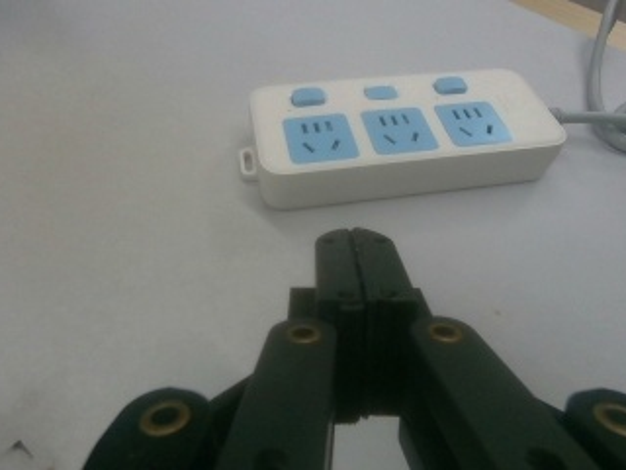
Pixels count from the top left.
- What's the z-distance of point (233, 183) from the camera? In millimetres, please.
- It's about 236 millimetres away.
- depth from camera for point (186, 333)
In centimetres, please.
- Looks like 18.4 centimetres.
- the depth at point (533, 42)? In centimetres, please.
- It's about 34.0 centimetres away.
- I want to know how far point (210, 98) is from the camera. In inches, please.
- Around 10.9 inches.
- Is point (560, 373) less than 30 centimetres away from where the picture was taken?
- yes
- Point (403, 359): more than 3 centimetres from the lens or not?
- yes
